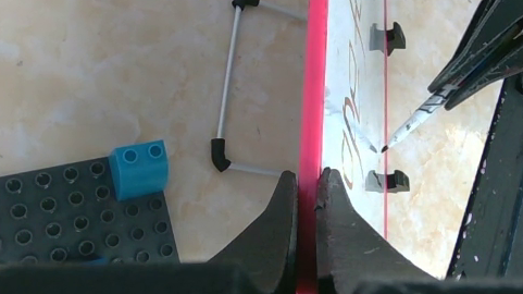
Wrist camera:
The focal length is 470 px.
the dark studded baseplate along-axis offset from the gripper tips (cm) = 6.0
the small blue brick seen at (138, 161) z distance from camera (cm) = 29.8
side shift to align with the small blue brick seen at (138, 161) (cm) = left: 11.0
the dark studded baseplate lateral position vs fingertips (cm) = left: 16.7
